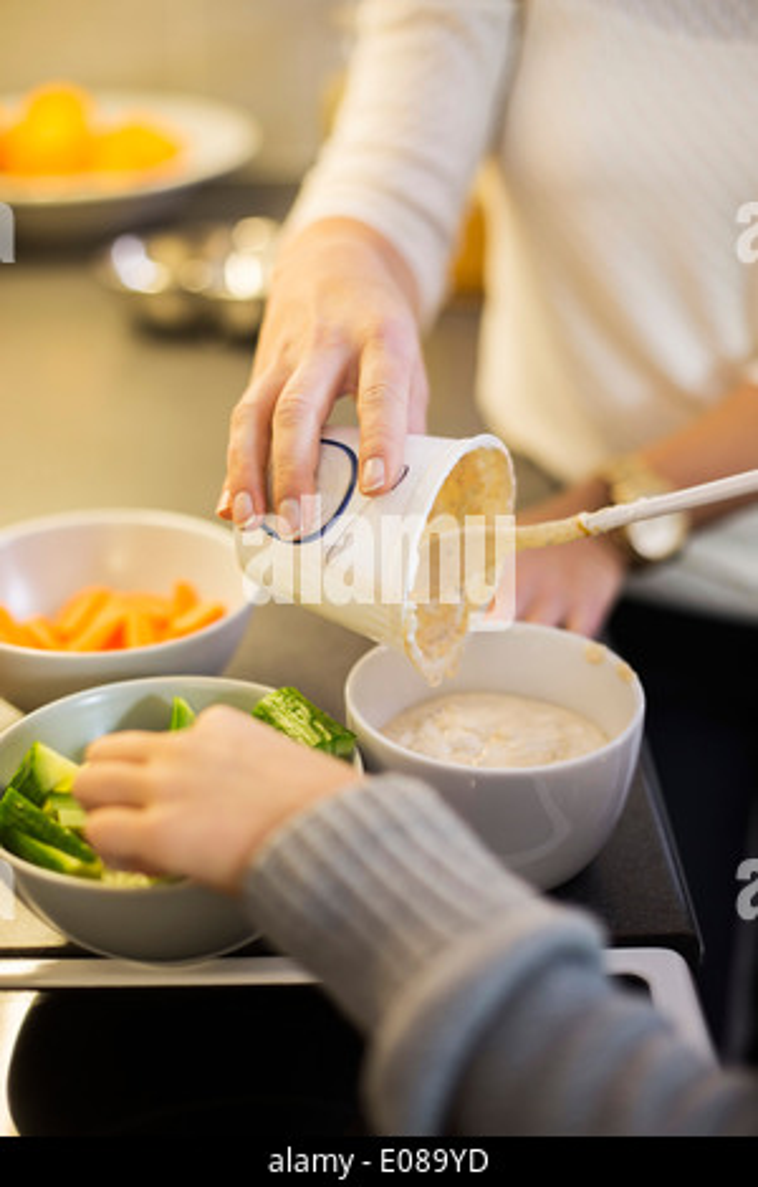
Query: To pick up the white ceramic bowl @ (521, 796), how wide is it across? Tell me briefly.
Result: Close to 14.1 cm.
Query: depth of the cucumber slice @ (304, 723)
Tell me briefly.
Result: 97.5 cm.
